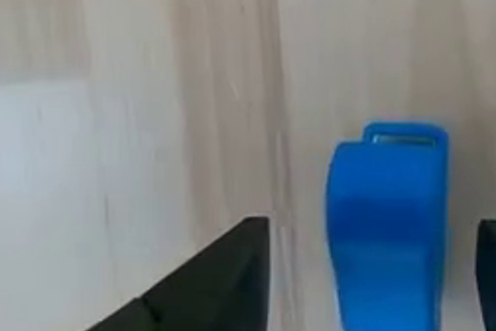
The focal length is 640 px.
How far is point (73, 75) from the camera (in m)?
0.147
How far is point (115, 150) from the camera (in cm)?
14.6
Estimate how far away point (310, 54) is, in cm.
12.7
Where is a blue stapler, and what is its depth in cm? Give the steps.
Position in the image: (390, 166)
Edges: (326, 232), (444, 236)
Span in the image = √((444 - 326)² + (236 - 232)²) = 118 px
Physical span ≈ 2.0 cm
Depth = focal length × physical span / span in the image = 640 × 2.0 / 118 = 10.8 cm
